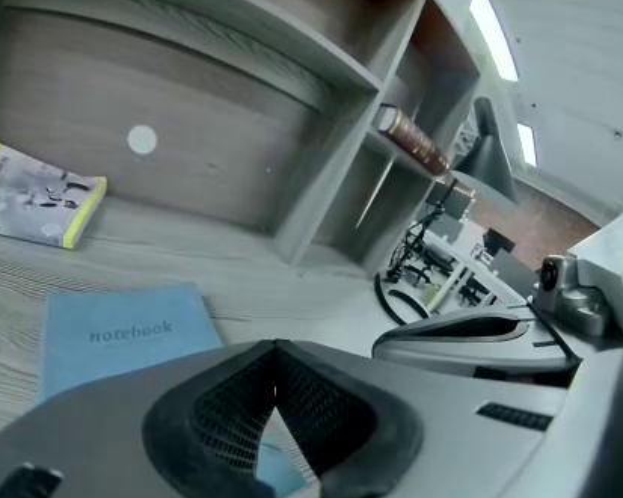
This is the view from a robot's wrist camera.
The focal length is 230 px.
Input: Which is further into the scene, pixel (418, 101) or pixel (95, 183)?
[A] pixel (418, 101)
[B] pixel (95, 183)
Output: [A]
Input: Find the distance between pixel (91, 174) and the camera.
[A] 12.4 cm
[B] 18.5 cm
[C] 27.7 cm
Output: [C]
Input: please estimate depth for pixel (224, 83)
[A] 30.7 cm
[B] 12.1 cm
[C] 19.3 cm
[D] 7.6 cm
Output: [A]
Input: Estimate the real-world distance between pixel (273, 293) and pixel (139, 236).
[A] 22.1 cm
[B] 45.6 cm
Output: [A]
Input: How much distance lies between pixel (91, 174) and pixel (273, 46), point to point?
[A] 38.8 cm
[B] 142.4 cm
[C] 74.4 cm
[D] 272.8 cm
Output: [A]
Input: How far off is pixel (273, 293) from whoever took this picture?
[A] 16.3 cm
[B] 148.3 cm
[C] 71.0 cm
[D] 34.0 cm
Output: [D]
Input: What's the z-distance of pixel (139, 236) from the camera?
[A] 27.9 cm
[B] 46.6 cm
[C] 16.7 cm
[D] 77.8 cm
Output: [A]
